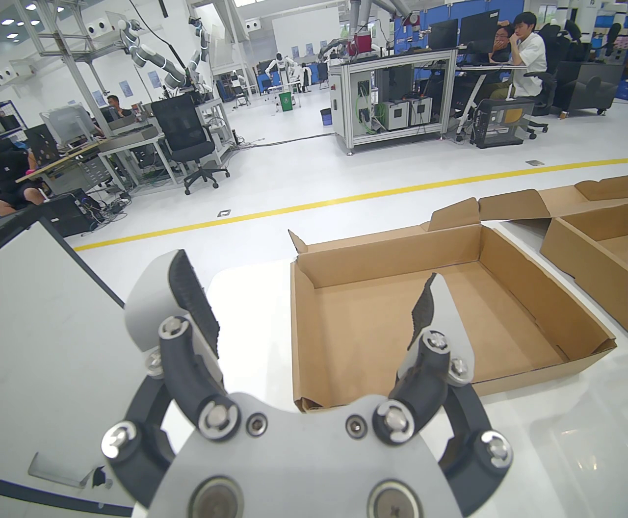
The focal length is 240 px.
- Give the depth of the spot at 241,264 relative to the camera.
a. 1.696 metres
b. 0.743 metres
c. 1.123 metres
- a
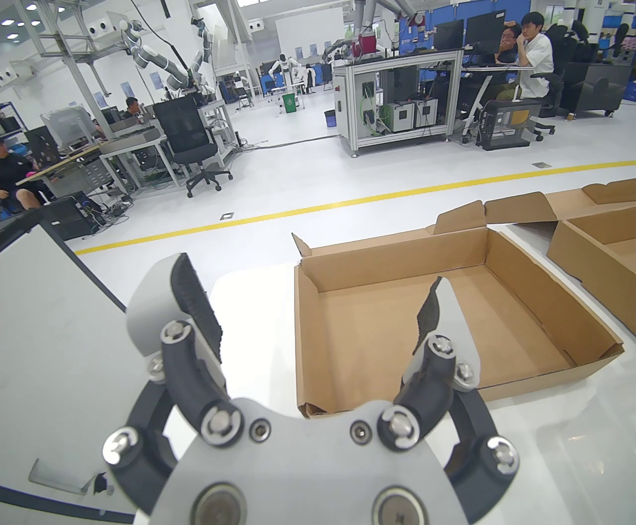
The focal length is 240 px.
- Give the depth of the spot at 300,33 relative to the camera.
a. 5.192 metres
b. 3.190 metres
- a
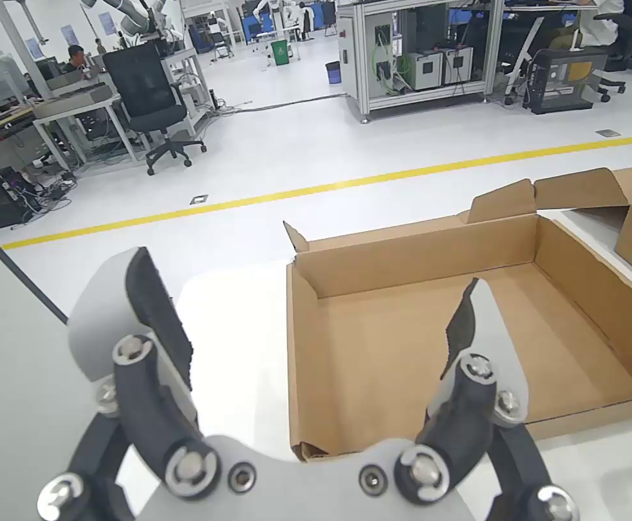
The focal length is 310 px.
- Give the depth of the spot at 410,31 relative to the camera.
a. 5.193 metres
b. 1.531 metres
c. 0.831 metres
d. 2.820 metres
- d
